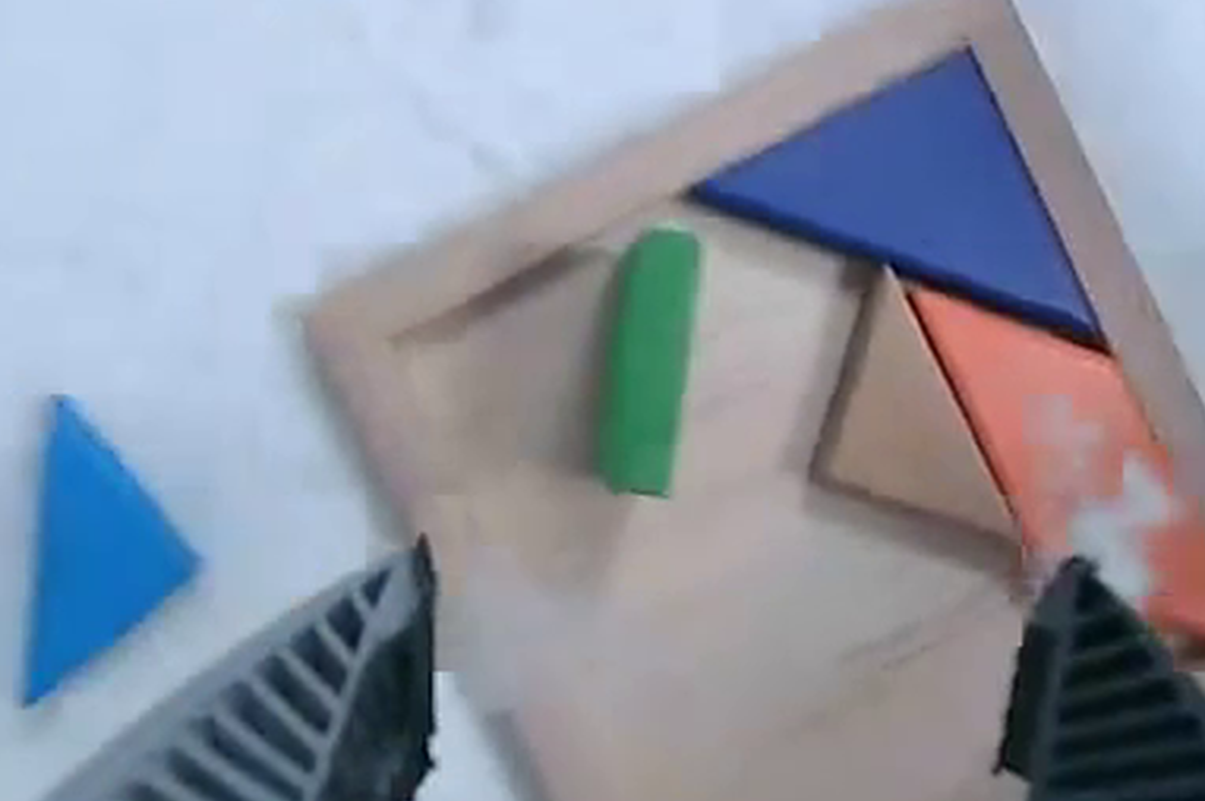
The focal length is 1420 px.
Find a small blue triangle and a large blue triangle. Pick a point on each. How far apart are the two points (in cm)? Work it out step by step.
Small blue triangle: pixel (115, 556), depth ≈ 21.6 cm
Large blue triangle: pixel (913, 184), depth ≈ 22.2 cm
Gap in the image plane ≈ 13.5 cm
Depth gap = 22.2 − 21.6 = 0.6 cm
Distance = √(gap in the image plane² + depth gap²) = √(13.5² + 0.6²) = 13.5 cm
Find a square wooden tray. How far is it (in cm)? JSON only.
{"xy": [764, 657], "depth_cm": 22.7}
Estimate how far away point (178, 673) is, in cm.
22.4
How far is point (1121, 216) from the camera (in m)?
0.233
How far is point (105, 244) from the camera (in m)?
0.225
